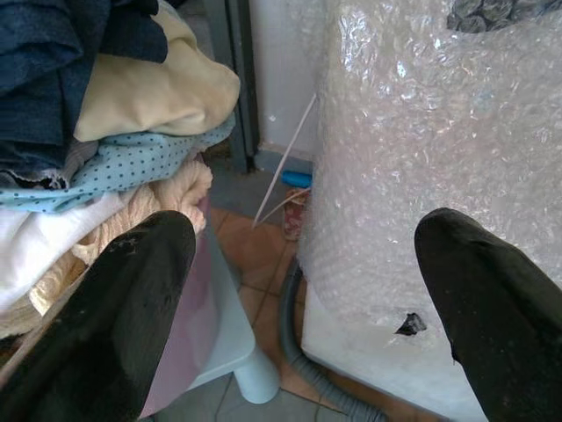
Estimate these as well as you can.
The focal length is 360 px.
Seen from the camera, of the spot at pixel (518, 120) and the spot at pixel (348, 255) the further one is the spot at pixel (348, 255).
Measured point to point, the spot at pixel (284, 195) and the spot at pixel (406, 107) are 81.8 cm apart.
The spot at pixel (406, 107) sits 18.4 cm from the camera.
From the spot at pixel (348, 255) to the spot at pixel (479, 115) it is 13.5 cm.
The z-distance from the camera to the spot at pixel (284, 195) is 99.9 cm.
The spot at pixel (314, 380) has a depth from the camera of 75.4 cm.
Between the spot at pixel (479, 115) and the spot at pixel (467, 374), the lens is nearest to the spot at pixel (467, 374).
